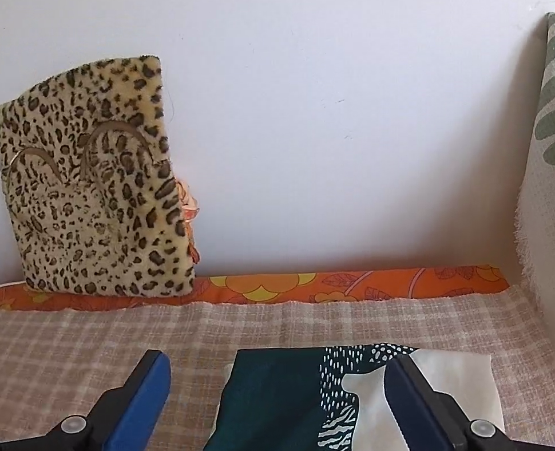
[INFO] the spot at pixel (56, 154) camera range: 18.1 in
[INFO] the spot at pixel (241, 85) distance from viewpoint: 17.9 in
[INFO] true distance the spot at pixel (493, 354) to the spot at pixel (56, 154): 26.5 in
